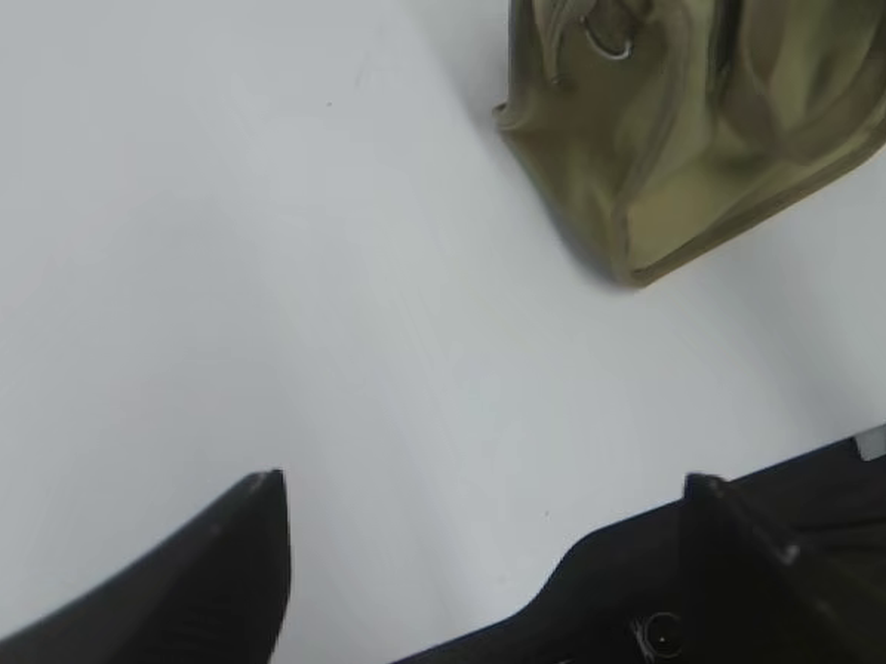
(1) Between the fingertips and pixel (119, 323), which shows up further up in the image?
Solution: Pixel (119, 323)
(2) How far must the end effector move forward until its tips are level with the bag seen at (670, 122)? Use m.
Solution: 0.231 meters
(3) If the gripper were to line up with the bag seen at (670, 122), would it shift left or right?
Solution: Right
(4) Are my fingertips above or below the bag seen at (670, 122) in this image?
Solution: Below
